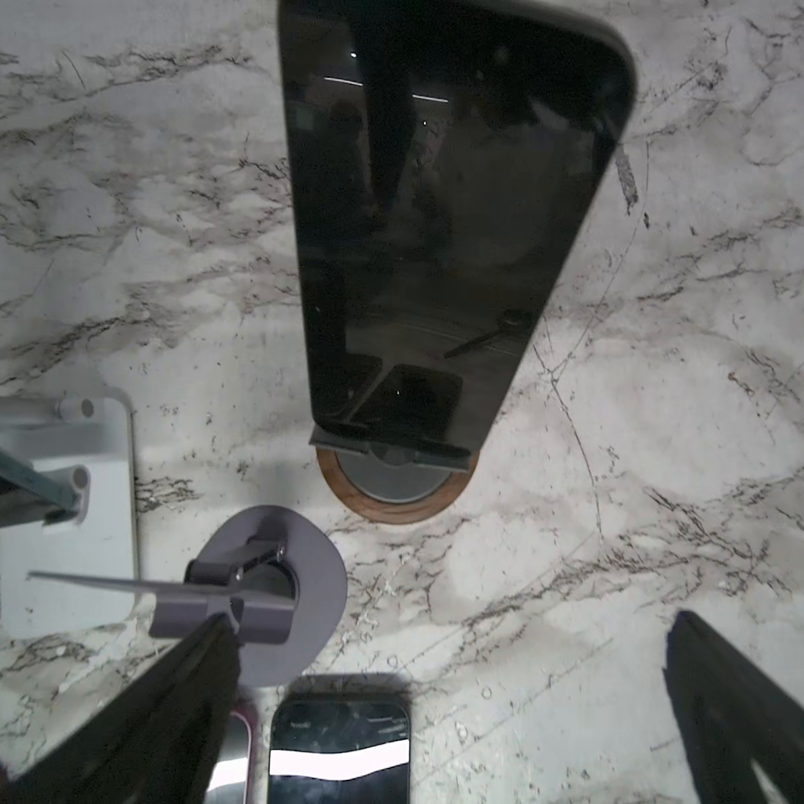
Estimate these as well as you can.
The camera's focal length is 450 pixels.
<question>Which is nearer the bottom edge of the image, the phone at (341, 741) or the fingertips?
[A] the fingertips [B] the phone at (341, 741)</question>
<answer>[B] the phone at (341, 741)</answer>
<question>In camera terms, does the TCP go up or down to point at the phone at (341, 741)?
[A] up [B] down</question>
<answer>[B] down</answer>
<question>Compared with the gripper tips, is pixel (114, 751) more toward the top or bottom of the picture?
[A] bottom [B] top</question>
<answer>[A] bottom</answer>
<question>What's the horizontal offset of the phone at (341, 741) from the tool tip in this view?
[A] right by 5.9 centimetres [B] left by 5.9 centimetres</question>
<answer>[B] left by 5.9 centimetres</answer>
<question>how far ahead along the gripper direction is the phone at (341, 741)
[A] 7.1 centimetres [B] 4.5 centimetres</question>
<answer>[A] 7.1 centimetres</answer>
